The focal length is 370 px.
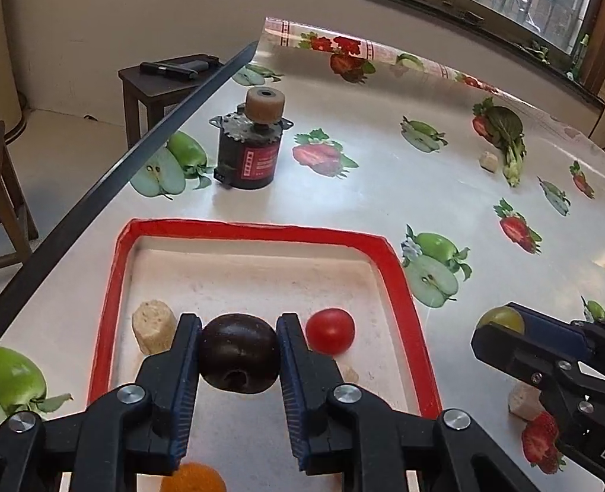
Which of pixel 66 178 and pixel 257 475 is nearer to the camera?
pixel 257 475

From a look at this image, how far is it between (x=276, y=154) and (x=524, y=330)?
0.254 m

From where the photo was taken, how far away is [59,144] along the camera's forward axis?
1.427 meters

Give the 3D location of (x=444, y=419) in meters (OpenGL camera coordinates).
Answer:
(0.035, -0.040, -0.074)

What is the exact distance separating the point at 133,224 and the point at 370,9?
1224 millimetres

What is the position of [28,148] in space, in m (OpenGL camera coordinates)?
(-1.312, 0.473, -1.361)

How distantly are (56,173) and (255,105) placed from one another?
145.9 cm

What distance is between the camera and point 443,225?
375mm

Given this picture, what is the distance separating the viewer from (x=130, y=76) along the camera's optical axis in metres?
1.012

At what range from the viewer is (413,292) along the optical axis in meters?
0.304

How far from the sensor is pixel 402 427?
78mm

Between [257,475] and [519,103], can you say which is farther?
[519,103]

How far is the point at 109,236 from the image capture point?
24.3 cm

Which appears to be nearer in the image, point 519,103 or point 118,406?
point 118,406

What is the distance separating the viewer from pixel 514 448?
22.5 centimetres

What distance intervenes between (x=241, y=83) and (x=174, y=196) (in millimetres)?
240

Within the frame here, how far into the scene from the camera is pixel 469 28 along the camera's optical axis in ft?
3.396
